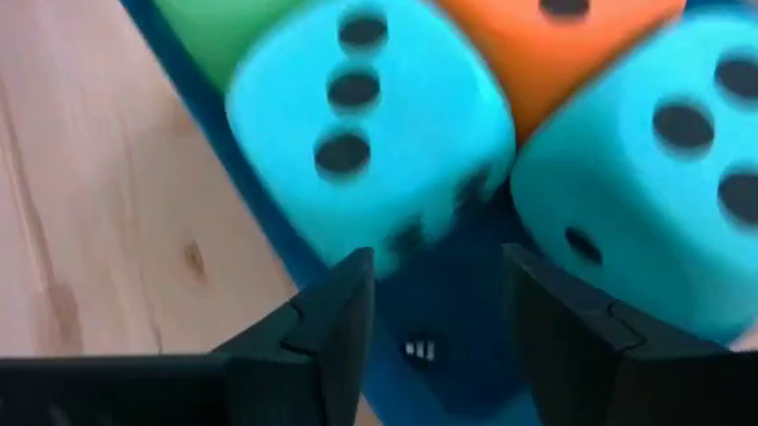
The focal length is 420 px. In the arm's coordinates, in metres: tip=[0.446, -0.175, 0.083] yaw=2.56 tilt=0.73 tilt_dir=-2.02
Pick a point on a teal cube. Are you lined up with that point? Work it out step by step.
Teal cube: at (362, 109)
Where the gripper would land if lowered straight down: (453, 305)
Gap right in the picture ≈ -0.024 m
Gap up in the picture ≈ 0.050 m
Picture right, in the arm's axes = (cos(yaw), sin(yaw)) = (cos(2.56), sin(2.56)) = (-0.836, 0.549)
Picture up, in the arm's axes = (-sin(yaw), cos(yaw)) = (-0.549, -0.836)
Move = gap right * picture right + gap up * picture up = -0.024 * (-0.836, 0.549) + 0.050 * (-0.549, -0.836) = (-0.007, -0.055) m
Goal = tip + move = (0.446, -0.175) + (-0.007, -0.055) = (0.439, -0.230) m
Length of the move = sqrt((-0.007)^2 + (-0.055)^2) = 0.055 m
Lined up (within 0.02 m)? 0.055 >= 0.02, so no
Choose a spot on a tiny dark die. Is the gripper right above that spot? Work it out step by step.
Tiny dark die: at (421, 348)
Where the gripper would land if lowered straight down: (453, 305)
Gap right in the picture ≈ -0.015 m
Gap up in the picture ≈ -0.018 m
Picture right, in the arm's axes = (cos(yaw), sin(yaw)) = (cos(2.56), sin(2.56)) = (-0.836, 0.549)
Picture up, in the arm's axes = (-sin(yaw), cos(yaw)) = (-0.549, -0.836)
Move = gap right * picture right + gap up * picture up = -0.015 * (-0.836, 0.549) + (-0.018) * (-0.549, -0.836) = (0.022, 0.007) m
Goal = tip + move = (0.446, -0.175) + (0.022, 0.007) = (0.468, -0.168) m
Length of the move = sqrt(0.022^2 + 0.007^2) = 0.023 m
Lined up (within 0.02 m)? 0.023 >= 0.02, so no
